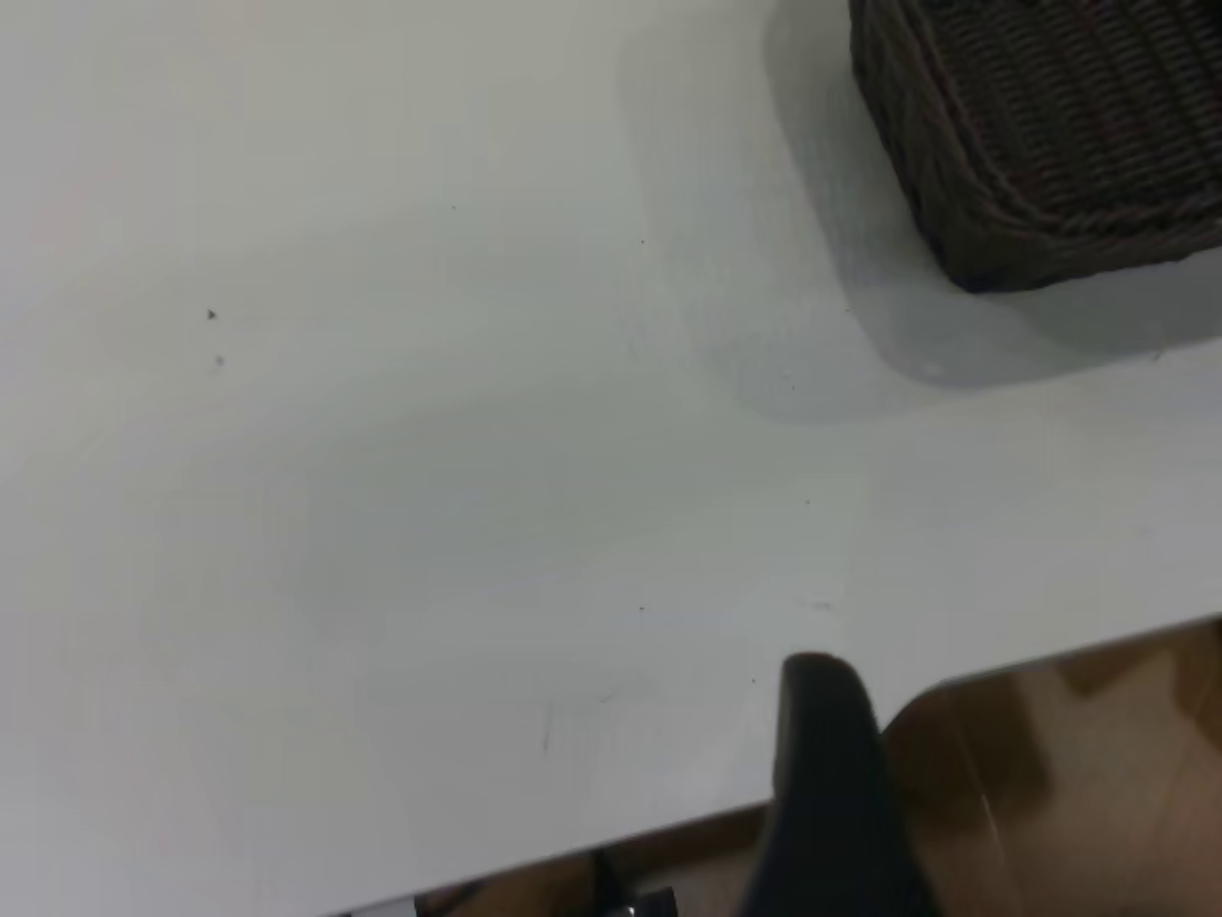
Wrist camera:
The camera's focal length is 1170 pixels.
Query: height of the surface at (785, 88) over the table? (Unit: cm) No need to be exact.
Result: 0
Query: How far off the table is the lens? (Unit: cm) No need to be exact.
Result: 41
